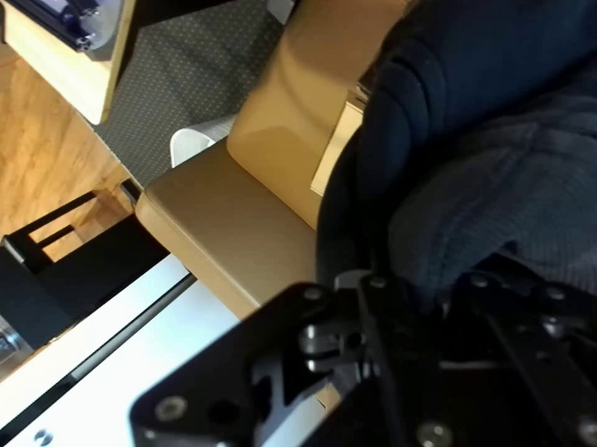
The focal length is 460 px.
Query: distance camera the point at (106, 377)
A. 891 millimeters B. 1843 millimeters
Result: B. 1843 millimeters
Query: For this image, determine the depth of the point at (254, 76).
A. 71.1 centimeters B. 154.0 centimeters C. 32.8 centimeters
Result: B. 154.0 centimeters
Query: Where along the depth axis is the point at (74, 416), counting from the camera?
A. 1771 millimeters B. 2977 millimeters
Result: A. 1771 millimeters
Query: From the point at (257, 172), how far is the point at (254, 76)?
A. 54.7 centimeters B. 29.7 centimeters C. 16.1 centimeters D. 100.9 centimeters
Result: A. 54.7 centimeters
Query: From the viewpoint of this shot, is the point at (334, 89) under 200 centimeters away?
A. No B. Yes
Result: B. Yes
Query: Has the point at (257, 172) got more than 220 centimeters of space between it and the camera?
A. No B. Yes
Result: A. No
